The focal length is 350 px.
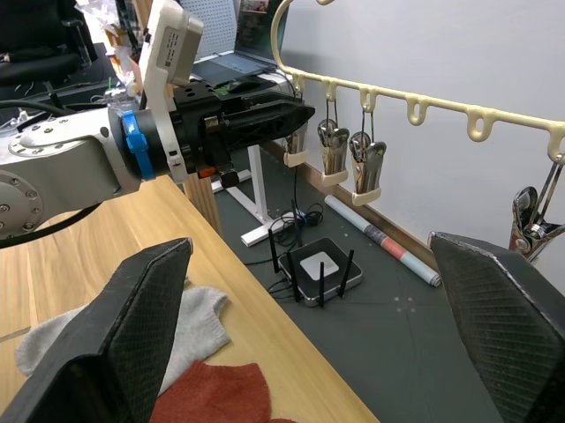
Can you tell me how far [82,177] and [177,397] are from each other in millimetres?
219

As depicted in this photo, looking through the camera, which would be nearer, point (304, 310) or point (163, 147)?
point (163, 147)

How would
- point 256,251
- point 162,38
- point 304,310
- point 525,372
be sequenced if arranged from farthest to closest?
1. point 256,251
2. point 304,310
3. point 162,38
4. point 525,372

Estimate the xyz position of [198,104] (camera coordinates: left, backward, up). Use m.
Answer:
(0.057, -0.228, 0.069)

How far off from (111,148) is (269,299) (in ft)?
0.820

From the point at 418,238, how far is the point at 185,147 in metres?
1.197

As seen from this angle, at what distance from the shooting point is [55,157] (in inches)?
8.05

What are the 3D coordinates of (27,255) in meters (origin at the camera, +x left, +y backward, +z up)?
(0.386, -0.512, -0.072)

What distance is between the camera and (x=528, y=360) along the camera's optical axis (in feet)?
0.211

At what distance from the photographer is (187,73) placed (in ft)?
0.728

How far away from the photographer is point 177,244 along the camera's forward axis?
0.094 meters

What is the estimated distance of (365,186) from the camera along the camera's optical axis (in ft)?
0.825

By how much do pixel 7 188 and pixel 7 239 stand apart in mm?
39

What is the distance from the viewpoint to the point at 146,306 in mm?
72

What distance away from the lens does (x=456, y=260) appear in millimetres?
92

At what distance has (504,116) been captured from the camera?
15.7cm

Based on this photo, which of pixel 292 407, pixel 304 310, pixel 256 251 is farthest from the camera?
pixel 256 251

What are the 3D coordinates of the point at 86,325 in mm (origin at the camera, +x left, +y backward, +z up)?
(36, -62, -21)

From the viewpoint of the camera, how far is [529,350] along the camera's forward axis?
0.064 metres

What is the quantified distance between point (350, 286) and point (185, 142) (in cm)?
100.6

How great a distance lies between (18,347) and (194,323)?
206mm

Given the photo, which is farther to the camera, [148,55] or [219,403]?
[219,403]

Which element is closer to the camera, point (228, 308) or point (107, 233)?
point (228, 308)
